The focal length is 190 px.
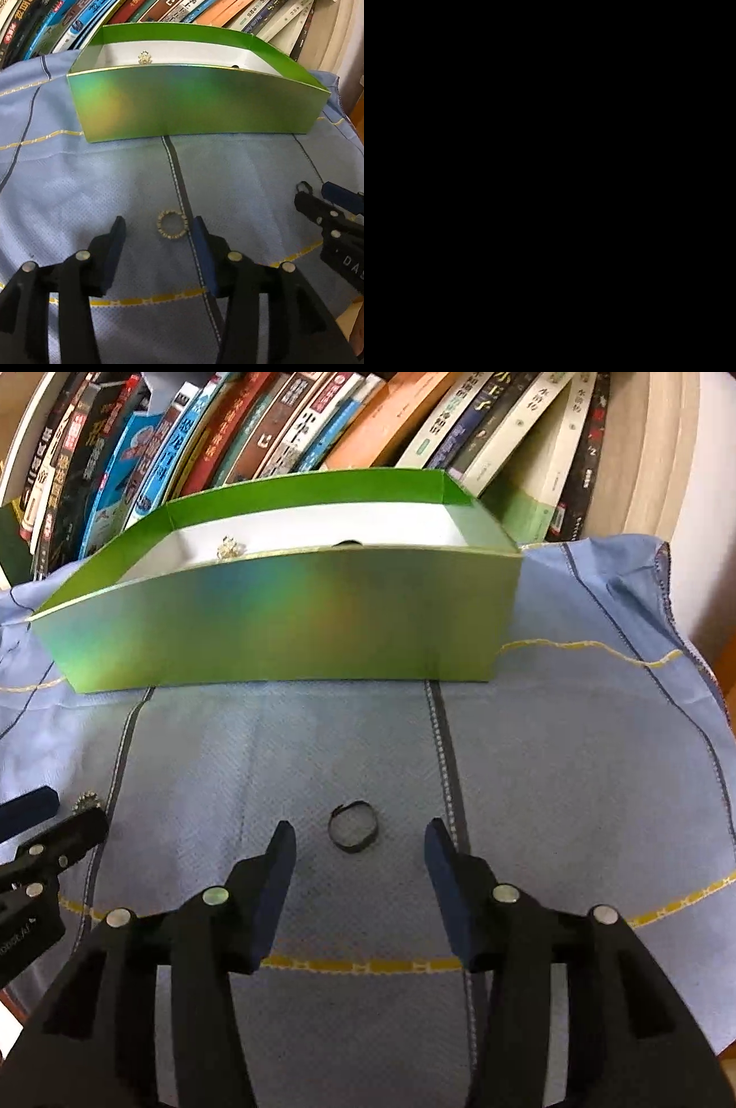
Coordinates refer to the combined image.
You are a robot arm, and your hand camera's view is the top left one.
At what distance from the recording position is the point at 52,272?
6.2cm

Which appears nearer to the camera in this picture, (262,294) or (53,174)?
(262,294)

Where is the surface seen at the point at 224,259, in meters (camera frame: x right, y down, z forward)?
(0.021, 0.036, 0.080)

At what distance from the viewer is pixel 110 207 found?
129 millimetres

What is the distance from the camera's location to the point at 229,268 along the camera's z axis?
0.248 feet

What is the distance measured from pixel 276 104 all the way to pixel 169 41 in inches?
8.31

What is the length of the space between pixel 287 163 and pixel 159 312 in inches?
7.16

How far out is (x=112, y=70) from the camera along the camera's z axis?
4.07 inches

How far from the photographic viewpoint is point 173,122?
158 mm

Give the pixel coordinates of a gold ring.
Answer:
(171,224)

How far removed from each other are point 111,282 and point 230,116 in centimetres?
16.1

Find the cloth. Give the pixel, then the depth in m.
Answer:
(36,192), 0.122 m

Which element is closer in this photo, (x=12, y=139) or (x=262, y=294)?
(x=262, y=294)

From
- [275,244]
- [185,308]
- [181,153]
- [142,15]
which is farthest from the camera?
[142,15]

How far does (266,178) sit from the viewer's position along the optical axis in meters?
0.164

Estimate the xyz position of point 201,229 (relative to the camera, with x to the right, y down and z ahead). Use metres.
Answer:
(0.011, 0.027, 0.105)

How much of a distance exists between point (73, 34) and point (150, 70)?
255 mm

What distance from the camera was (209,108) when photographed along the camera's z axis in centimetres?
15.2

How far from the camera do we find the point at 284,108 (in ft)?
0.543
